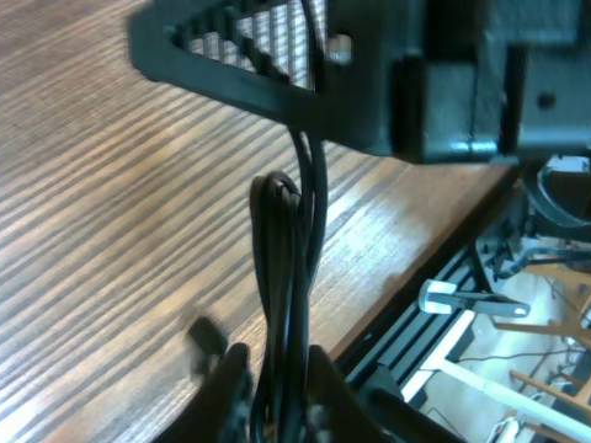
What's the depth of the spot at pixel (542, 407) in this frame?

Roughly 145.4 cm

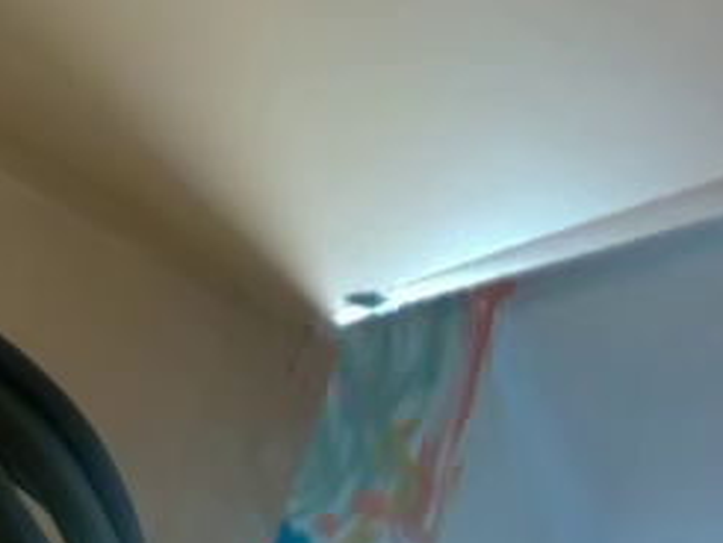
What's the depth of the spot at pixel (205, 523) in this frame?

Roughly 102.2 cm

